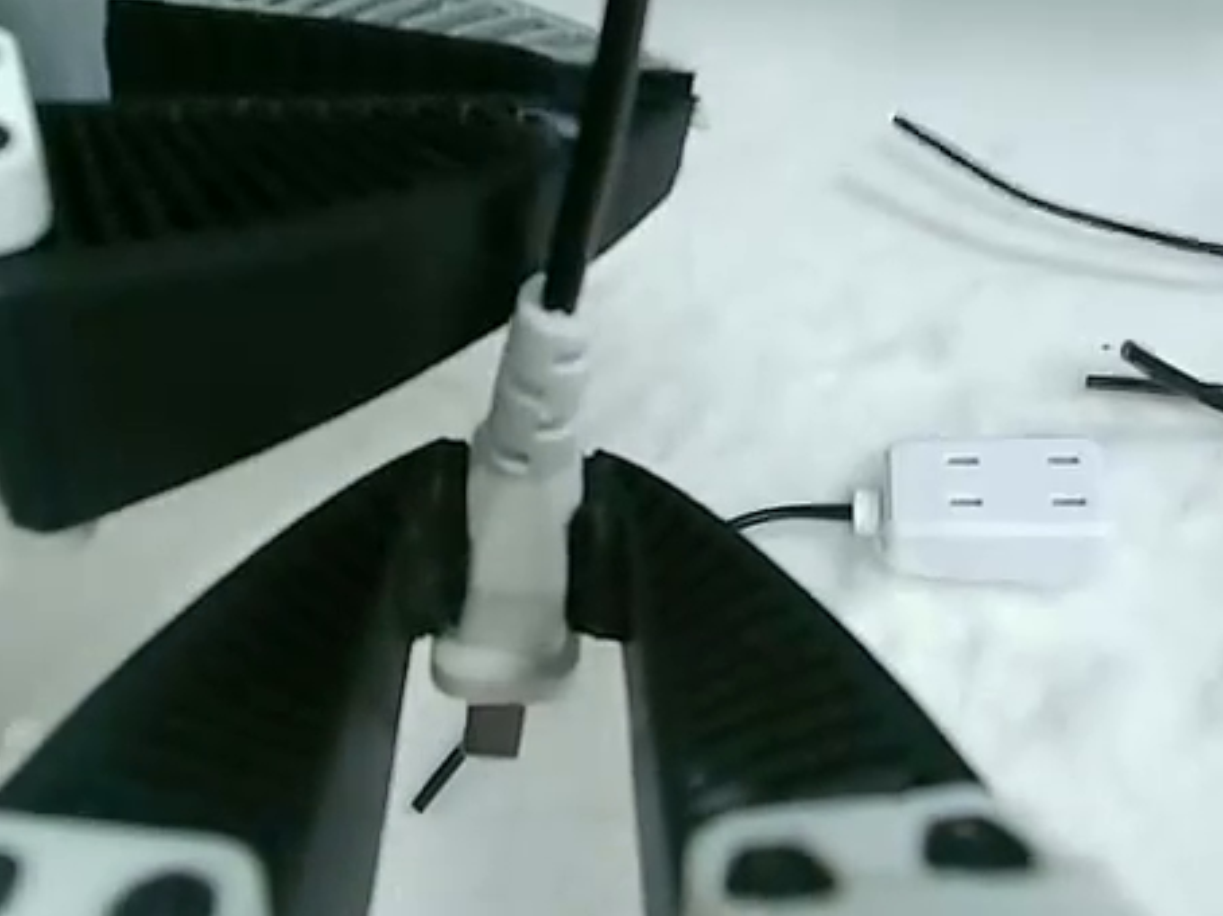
Q1. Quick check: width of the white plug at (x=973, y=510)? (Unit: centimetres) Format: JSON
A1. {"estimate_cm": 3.4}

Q2. depth from camera for the white plug at (x=973, y=510)
(Unit: centimetres) Format: JSON
A2. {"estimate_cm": 28.5}

